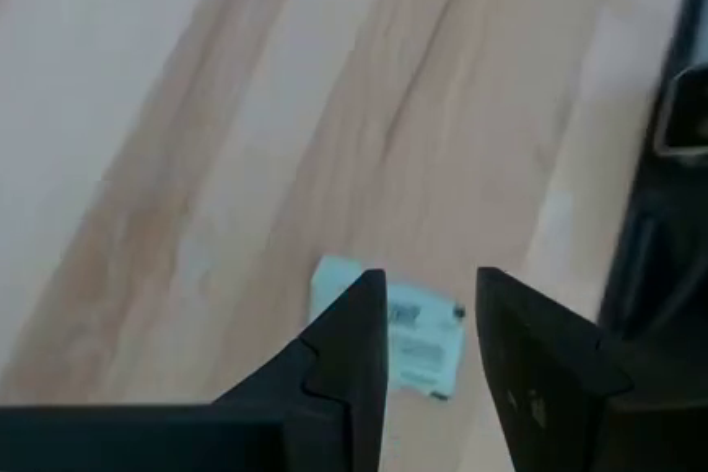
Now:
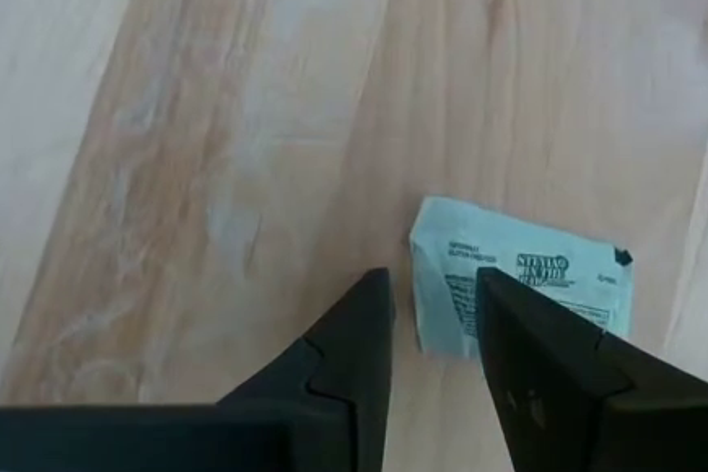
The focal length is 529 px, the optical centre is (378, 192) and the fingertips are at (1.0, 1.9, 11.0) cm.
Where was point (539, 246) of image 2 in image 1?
[401, 298]
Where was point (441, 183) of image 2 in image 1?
[339, 246]
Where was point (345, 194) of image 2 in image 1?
[272, 249]
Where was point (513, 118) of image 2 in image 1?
[394, 208]
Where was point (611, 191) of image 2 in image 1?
[456, 265]
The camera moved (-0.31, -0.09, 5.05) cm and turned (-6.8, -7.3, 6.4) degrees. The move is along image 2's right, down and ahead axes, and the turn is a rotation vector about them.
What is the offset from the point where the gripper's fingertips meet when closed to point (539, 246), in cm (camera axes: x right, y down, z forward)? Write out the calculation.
In image 1: (401, 298)
Lens distortion: small
Without the rotation = (401, 298) rotated by (6.8, 7.3, -6.4) degrees = (477, 228)
Parallax in x = 477 - 539 = -62 px
Pixels from centre = 477 - 378 = 99 px
Depth = (focal length * move right - pixels from centre * move ahead) / parallax = (529 * (-0.31) - 99 * 5.05) / (-62) = (-163.99 - 499.95) / (-62) = -663.94 / (-62) = 10.7 cm
Right of the camera = (x - centre x) * depth / focal length = (539 - 378) * 10.7 / 529 = 3.3 cm
Down from the camera = (y - centre y) * depth / focal length = (246 - 192) * 10.7 / 529 = 1.1 cm
Offset = (right, down, depth) - fingertips = (3.3, 1.1, 10.7) - (1.0, 1.9, 11.0) = (2.3, -0.8, -0.3) cm
Between the fingers? maybe
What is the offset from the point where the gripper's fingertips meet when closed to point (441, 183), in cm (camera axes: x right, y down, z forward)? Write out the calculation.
In image 1: (339, 246)
Lens distortion: small
Without the rotation = (339, 246) rotated by (6.8, 7.3, -6.4) degrees = (409, 183)
Parallax in x = 409 - 441 = -32 px
Pixels from centre = 409 - 378 = 31 px
Depth = (focal length * move right - pixels from centre * move ahead) / parallax = (529 * (-0.31) - 31 * 5.05) / (-32) = (-163.99 - 156.55) / (-32) = -320.54 / (-32) = 10.0 cm
Right of the camera = (x - centre x) * depth / focal length = (441 - 378) * 10.0 / 529 = 1.2 cm
Down from the camera = (y - centre y) * depth / focal length = (183 - 192) * 10.0 / 529 = -0.2 cm
Offset = (right, down, depth) - fingertips = (1.2, -0.2, 10.0) - (1.0, 1.9, 11.0) = (0.2, -2.1, -1.0) cm
Between the fingers? no
